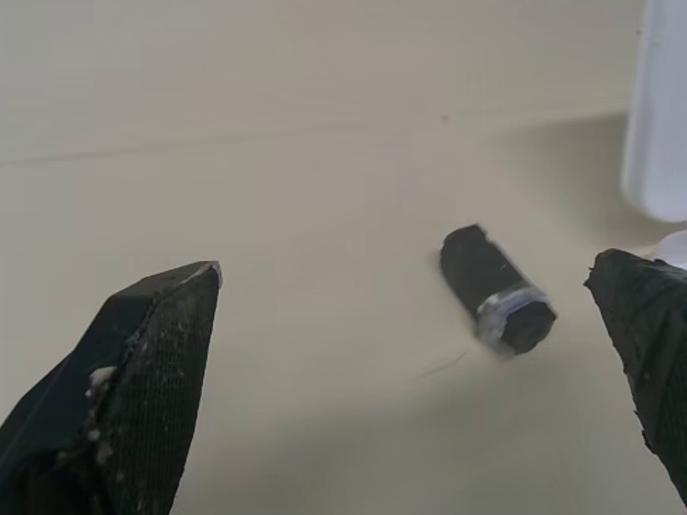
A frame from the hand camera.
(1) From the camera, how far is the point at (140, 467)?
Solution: ~2.7 in.
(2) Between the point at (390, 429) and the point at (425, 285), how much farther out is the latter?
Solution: ~1.6 in.
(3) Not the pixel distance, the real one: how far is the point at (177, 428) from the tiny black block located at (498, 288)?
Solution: ~4.3 in.
